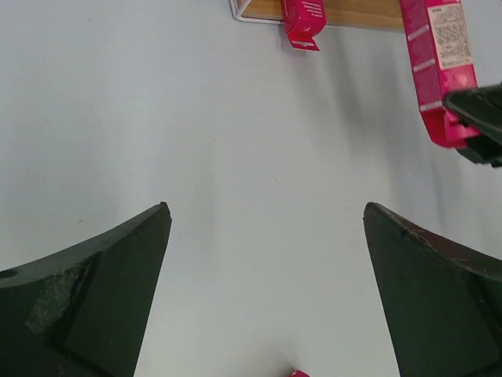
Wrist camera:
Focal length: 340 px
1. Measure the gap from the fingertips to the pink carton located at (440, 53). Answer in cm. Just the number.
24.1
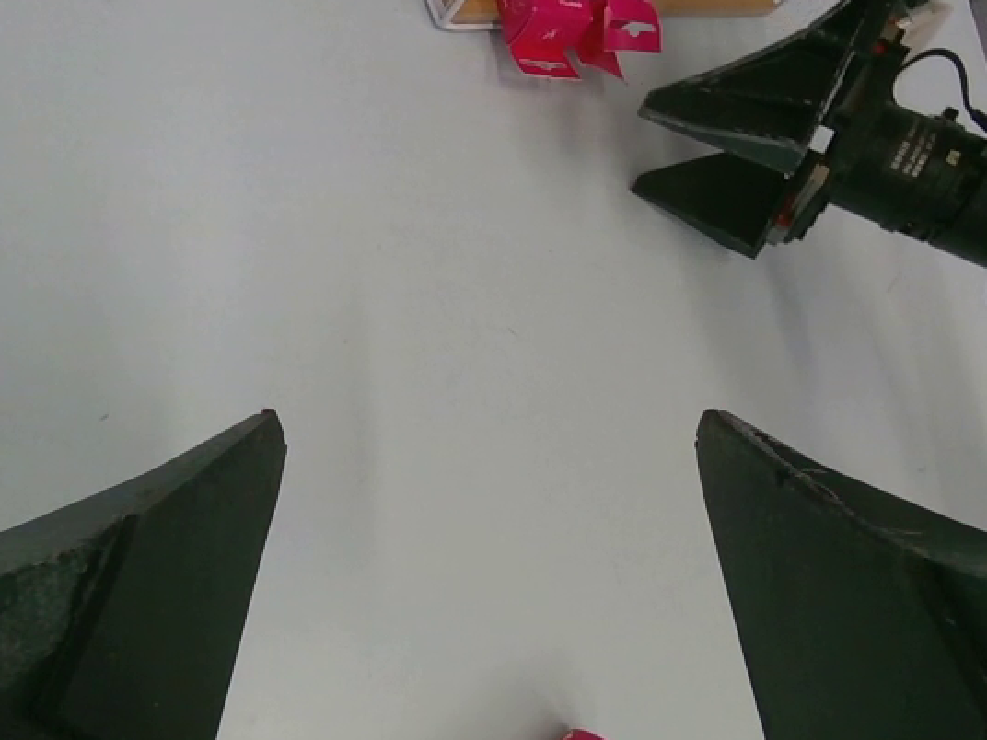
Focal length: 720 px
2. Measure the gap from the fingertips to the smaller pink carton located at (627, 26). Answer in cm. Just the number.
32.2
